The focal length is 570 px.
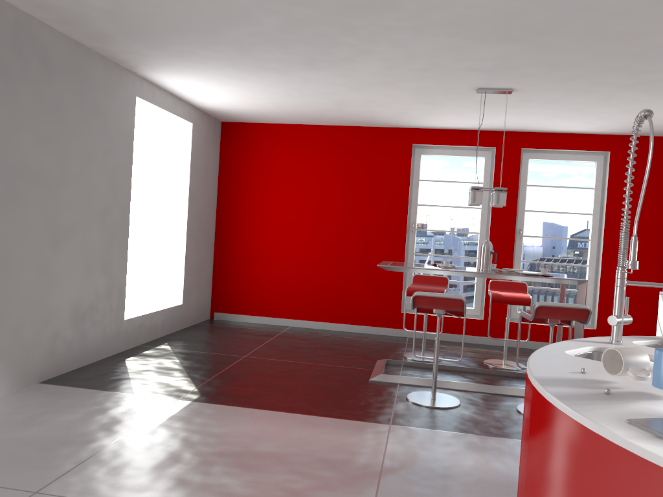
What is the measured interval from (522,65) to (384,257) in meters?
3.34

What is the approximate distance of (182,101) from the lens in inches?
249

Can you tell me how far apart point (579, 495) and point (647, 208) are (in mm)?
6300

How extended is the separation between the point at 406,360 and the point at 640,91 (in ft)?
10.6

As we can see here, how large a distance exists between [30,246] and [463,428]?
3261 millimetres

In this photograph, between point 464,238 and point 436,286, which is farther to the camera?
point 464,238

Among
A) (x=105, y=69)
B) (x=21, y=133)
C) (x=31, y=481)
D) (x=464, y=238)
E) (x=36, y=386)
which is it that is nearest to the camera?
(x=31, y=481)

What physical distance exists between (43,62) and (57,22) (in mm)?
295

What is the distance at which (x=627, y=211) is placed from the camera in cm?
231

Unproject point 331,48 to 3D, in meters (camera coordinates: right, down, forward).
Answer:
(0.00, -1.47, 4.21)

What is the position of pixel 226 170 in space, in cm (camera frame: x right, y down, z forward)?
(-138, -102, 752)

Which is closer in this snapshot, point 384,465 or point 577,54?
point 384,465

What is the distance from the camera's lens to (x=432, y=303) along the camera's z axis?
4.27m

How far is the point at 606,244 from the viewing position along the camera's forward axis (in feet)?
22.2

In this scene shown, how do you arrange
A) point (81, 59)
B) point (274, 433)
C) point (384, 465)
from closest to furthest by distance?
point (384, 465) → point (274, 433) → point (81, 59)

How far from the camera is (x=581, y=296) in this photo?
15.3 ft

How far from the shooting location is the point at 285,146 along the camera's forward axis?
291 inches

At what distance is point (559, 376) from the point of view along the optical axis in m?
1.68

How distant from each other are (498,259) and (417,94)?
252 centimetres

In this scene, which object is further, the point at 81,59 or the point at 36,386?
the point at 81,59

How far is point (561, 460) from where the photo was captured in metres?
1.39

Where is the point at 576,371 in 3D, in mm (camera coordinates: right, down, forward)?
(755, 378, 1769)

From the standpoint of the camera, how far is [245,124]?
7.46 meters
